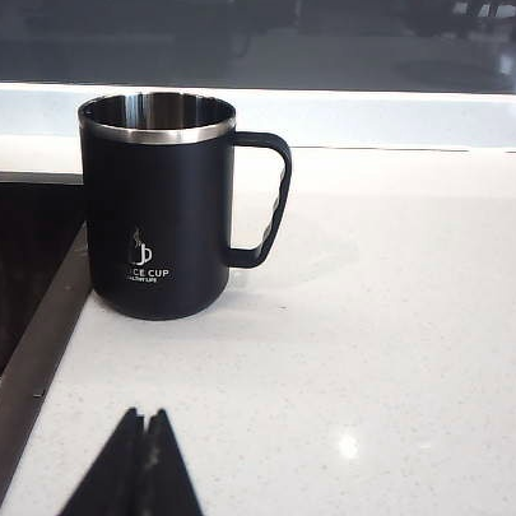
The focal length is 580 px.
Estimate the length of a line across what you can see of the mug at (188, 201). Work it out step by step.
Actual size ≈ 12.5 cm
Edge pixels: (181, 94), (197, 311)
Size in the image = √((197 − 181)² + (311 − 94)²) = 218 px
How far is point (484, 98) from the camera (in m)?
0.583
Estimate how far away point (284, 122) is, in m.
0.598
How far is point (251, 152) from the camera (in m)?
0.585
